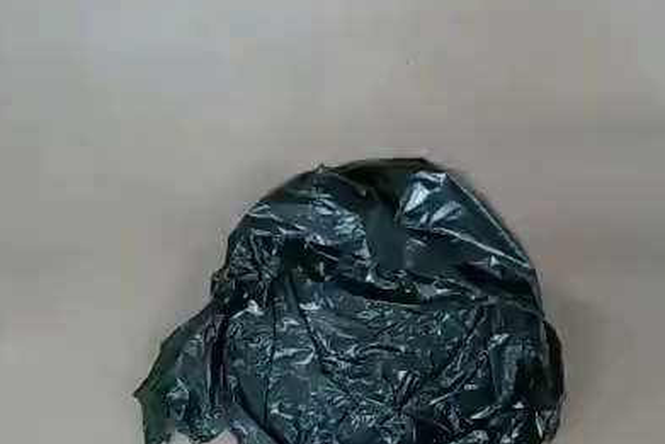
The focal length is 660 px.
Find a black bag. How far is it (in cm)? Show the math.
Pixel: (373, 347)
Edge pixels: (220, 269), (552, 438)
Apparent size = sqrt((552 - 220)^2 + (438 - 269)^2) = 373 px
Real size: about 33.2 cm
Distance from the camera = focal length * real size / apparent size = 660 * 33.2 / 373 = 58.7 cm
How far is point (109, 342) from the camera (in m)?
0.628
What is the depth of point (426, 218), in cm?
54.6
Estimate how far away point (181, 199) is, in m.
0.586
